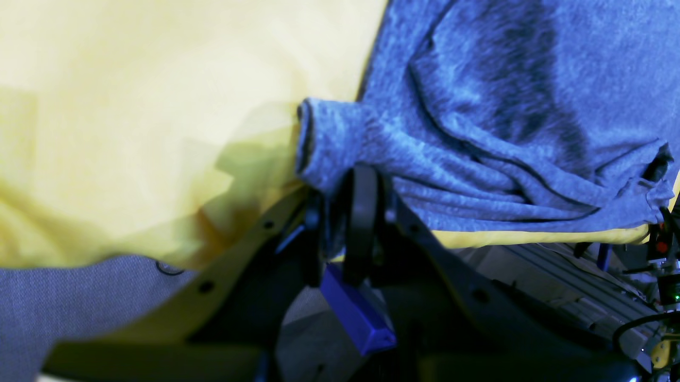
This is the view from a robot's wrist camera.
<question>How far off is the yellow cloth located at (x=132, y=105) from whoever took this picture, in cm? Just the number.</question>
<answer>8.4</answer>
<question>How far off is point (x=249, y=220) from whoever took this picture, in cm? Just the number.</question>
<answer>11.7</answer>
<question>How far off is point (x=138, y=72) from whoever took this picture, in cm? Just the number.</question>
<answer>8.1</answer>
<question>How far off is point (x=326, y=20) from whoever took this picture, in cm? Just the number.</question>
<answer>9.9</answer>
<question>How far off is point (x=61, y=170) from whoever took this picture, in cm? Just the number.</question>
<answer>8.1</answer>
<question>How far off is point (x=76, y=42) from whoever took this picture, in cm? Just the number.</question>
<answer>7.3</answer>
